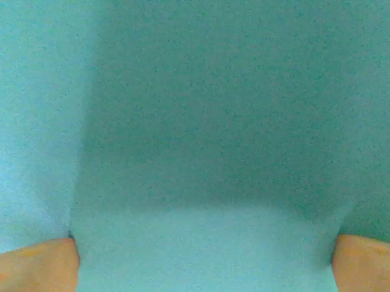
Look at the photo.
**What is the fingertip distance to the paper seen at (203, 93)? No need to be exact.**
0.05 metres

